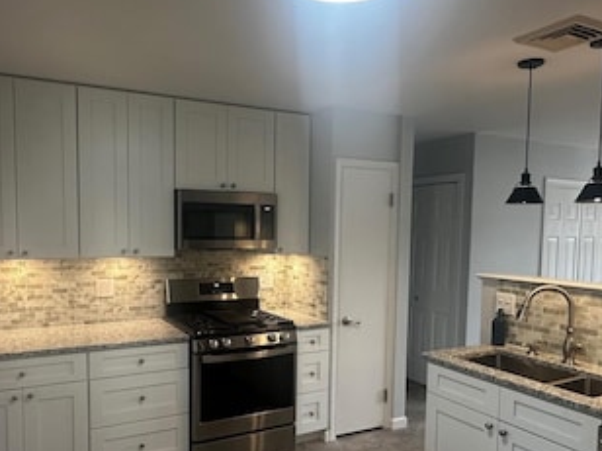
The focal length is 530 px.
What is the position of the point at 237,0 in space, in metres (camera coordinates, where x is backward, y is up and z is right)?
(-2.07, 0.85, -0.25)

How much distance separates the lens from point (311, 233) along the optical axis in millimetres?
4076

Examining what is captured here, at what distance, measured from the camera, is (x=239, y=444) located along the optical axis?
11.1ft

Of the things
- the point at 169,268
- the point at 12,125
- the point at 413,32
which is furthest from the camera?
the point at 169,268

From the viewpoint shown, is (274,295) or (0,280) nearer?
(0,280)

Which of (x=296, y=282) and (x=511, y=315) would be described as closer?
(x=511, y=315)

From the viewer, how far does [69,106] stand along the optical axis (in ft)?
10.5

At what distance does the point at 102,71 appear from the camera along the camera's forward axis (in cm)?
297

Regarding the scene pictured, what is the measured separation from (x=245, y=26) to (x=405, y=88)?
4.54 ft

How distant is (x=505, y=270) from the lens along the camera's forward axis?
5.10 meters

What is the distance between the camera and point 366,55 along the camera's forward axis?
2.75 metres

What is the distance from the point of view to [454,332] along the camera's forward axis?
197 inches

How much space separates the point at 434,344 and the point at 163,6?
415 centimetres

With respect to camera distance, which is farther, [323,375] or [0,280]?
[323,375]

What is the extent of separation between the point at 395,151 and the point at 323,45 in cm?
173

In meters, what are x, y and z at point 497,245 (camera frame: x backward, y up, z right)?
(-5.06, -0.20, 1.79)

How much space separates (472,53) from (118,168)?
7.08 feet

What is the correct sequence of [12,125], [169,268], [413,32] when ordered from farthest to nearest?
[169,268]
[12,125]
[413,32]

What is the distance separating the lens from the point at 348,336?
3979 millimetres

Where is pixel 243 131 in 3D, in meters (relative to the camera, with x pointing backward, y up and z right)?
(-3.81, 0.66, -0.42)

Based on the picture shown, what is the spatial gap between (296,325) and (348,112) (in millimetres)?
1587

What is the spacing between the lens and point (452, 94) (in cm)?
354

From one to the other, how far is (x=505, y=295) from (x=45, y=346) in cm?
268
